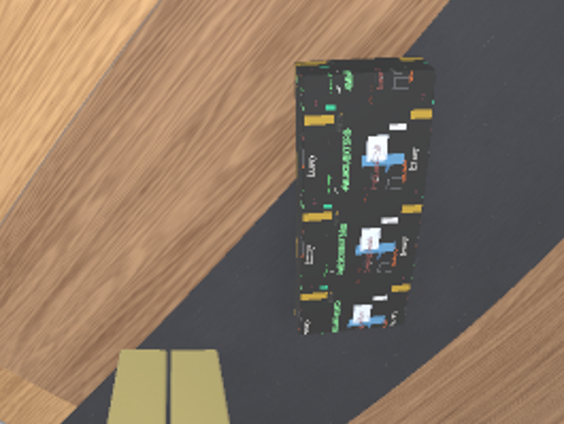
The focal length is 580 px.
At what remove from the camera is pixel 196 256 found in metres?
0.442

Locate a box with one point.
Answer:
[358,188]

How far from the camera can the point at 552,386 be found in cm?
59.7

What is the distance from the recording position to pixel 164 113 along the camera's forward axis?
37.7 cm

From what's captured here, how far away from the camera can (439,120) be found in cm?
40.5

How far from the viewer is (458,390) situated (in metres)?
0.572
